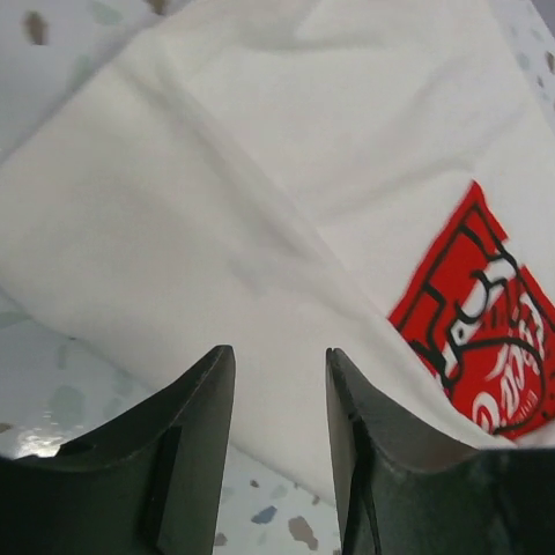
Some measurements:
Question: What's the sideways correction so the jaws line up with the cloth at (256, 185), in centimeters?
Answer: left by 1.7 cm

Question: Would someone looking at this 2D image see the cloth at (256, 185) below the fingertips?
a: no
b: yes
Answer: a

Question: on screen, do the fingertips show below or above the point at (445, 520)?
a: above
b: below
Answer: a

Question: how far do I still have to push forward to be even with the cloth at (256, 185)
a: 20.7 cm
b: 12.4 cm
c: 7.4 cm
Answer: b

